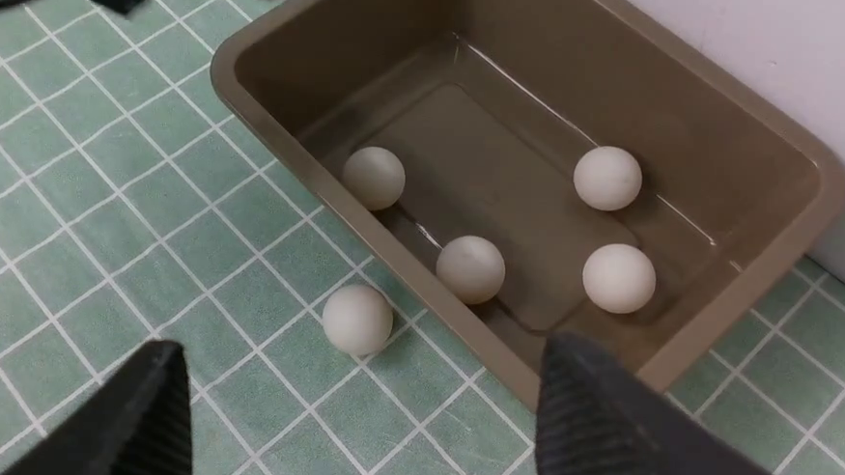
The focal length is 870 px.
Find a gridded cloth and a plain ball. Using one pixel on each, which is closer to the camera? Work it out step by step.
Gridded cloth: at (12, 210), depth: about 55.8 cm
Plain ball: at (617, 276), depth: about 49.6 cm
Compare the depths: 49.6 < 55.8
Closer to the camera: plain ball
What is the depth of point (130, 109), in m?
0.602
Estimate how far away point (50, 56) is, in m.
0.628
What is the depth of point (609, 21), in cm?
52.4
